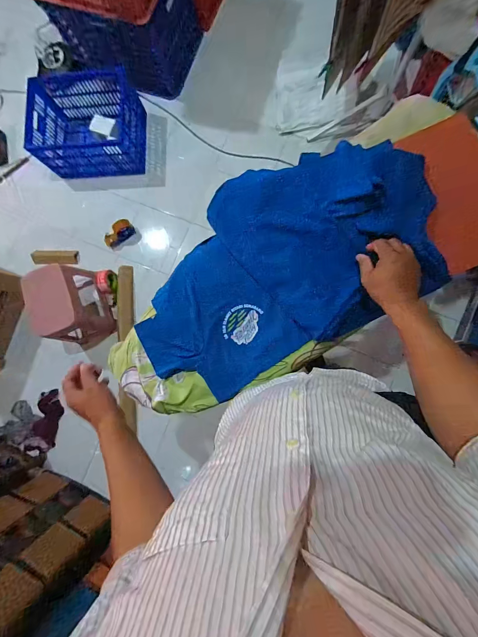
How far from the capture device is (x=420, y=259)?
0.585 meters

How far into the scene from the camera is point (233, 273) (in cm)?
65.5

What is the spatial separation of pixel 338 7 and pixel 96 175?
118.6 cm

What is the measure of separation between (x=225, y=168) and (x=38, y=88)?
2.914 feet

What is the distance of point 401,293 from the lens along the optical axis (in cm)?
49.4

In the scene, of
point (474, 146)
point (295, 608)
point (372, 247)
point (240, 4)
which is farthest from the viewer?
point (240, 4)

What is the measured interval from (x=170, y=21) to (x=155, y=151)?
1.690 feet

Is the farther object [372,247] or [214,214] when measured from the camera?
[214,214]

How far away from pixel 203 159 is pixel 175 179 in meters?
0.164

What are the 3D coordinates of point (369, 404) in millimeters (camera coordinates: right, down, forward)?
(170, 112, 376)

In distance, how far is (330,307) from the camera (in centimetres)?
60.6

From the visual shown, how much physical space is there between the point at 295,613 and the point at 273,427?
0.173 m

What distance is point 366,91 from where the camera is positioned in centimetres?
132.2

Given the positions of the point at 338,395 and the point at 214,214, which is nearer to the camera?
the point at 338,395

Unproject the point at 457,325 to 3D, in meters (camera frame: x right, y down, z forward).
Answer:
(0.899, 0.030, 1.198)

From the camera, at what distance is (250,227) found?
645 mm

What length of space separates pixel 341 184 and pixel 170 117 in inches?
47.23

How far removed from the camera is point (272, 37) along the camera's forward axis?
1.282 meters

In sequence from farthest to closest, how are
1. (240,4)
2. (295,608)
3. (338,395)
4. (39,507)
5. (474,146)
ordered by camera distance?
(240,4), (39,507), (474,146), (338,395), (295,608)

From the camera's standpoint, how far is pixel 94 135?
1345 millimetres

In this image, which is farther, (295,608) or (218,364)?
(218,364)

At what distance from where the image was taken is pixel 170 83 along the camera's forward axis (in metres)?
1.434

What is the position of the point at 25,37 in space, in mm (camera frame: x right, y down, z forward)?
(-1090, -1435, 1486)
